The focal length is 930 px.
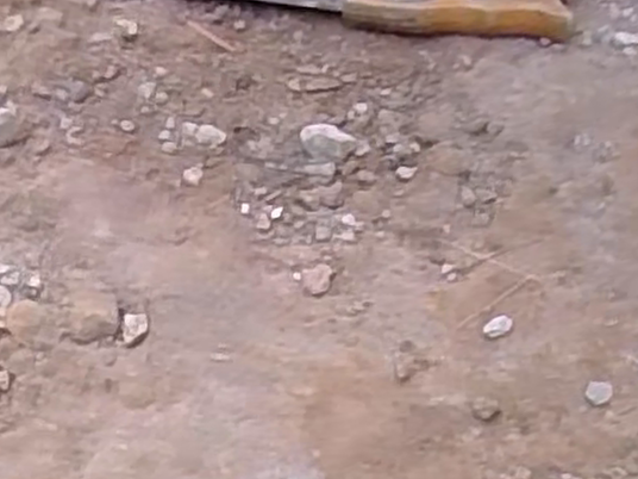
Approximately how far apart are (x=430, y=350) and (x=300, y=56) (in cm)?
26.8

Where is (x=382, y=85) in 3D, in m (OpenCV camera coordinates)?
(0.046, -0.111, 0.666)

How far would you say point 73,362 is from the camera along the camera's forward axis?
52.5 centimetres

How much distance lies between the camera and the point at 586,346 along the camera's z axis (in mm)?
531

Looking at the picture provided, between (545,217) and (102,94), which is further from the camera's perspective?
(102,94)

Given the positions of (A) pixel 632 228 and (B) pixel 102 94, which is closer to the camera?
(A) pixel 632 228

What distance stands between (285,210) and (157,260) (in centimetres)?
8.6

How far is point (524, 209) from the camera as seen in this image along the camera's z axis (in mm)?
589

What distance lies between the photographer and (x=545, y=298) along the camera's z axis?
0.547m

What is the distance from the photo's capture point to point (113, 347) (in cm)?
53.1

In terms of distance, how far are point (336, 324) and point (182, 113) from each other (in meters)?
0.207

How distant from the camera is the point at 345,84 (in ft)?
2.208

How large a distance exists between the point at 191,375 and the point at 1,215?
0.179 meters

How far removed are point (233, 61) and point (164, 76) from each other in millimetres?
52

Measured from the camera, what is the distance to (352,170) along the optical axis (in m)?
0.614

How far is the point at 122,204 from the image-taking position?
1.975 feet

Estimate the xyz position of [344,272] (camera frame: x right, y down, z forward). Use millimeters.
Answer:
(16, 20, 564)

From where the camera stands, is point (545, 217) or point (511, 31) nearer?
point (545, 217)

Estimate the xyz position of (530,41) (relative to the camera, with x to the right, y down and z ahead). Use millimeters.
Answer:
(156, -146, 674)

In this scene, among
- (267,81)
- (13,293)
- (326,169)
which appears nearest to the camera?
(13,293)

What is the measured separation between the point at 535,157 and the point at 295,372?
0.734 ft

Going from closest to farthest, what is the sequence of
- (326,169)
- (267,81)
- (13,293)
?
1. (13,293)
2. (326,169)
3. (267,81)

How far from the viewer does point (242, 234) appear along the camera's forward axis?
586 millimetres
